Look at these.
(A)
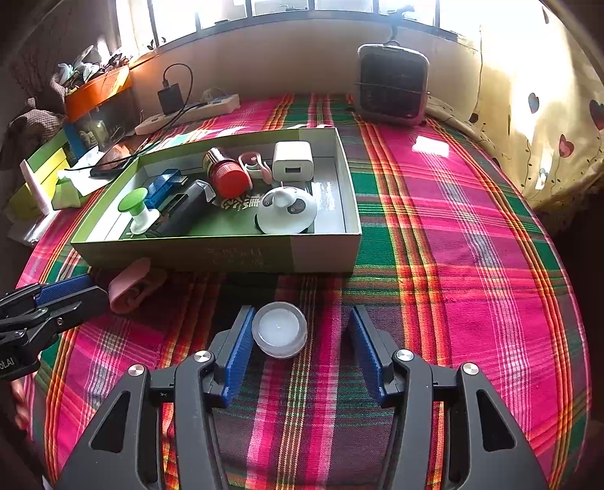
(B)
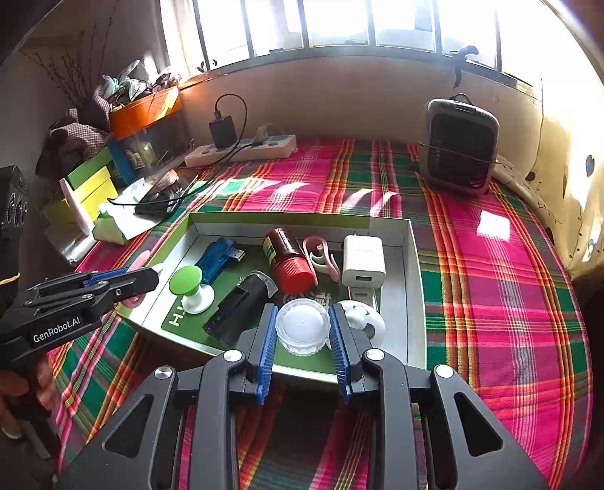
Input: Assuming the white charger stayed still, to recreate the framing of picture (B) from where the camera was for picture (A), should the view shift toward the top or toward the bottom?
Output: toward the top
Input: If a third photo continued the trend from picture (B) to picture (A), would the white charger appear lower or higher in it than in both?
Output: higher
